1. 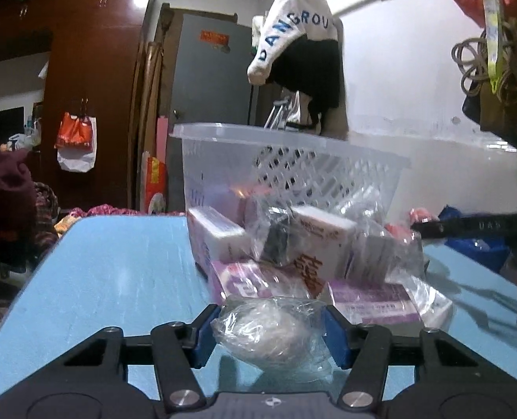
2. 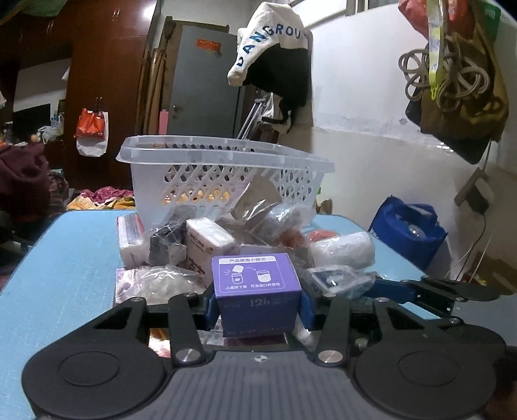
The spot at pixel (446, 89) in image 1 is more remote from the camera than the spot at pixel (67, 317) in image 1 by 629 millimetres.
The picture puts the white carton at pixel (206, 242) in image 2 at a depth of 186 millimetres.
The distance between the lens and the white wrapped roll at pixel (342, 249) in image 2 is 236 millimetres.
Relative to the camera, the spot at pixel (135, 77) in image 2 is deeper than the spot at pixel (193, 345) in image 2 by 1610 millimetres.
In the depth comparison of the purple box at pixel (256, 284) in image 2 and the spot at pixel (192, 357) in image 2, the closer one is the spot at pixel (192, 357) in image 2.
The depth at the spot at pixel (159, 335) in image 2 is 142 millimetres.
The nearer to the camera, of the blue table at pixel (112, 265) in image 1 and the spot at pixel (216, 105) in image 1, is the blue table at pixel (112, 265) in image 1.
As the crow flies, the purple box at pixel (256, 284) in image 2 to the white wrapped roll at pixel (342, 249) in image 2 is 137 millimetres.
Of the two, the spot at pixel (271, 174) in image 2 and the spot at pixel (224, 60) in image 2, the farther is the spot at pixel (224, 60) in image 2.
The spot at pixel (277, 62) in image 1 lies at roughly 1214 millimetres from the camera.
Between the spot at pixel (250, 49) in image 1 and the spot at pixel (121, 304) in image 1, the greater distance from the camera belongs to the spot at pixel (250, 49) in image 1.
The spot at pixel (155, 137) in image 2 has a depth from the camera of 350 millimetres.
